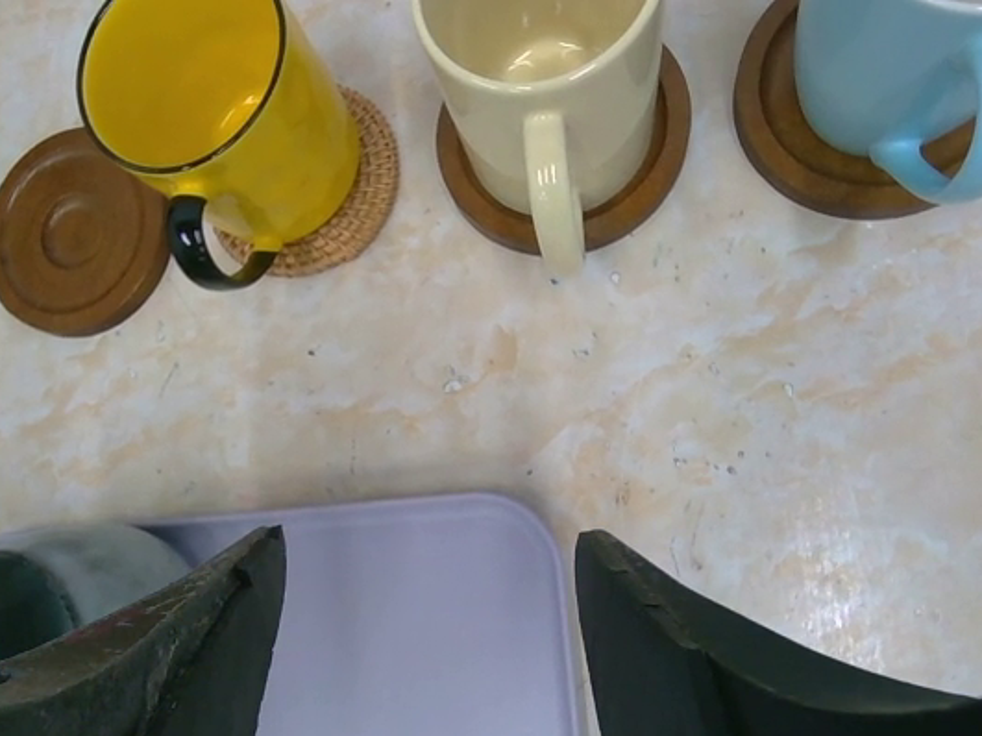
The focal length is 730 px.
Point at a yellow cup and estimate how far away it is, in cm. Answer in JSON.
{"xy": [209, 97], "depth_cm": 31.8}
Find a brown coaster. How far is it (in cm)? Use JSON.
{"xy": [76, 250], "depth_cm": 37.1}
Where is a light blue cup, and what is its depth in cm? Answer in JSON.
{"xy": [890, 73], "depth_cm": 22.1}
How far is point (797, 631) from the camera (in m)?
0.279
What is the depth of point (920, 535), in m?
0.272
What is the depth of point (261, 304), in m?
0.350
